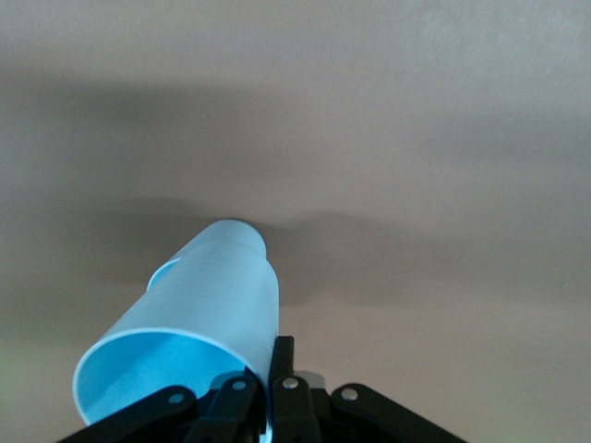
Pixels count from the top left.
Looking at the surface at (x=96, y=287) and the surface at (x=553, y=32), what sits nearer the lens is the surface at (x=553, y=32).
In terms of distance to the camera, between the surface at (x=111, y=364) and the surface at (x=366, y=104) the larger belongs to the surface at (x=366, y=104).
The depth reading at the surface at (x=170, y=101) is 26.2 cm.
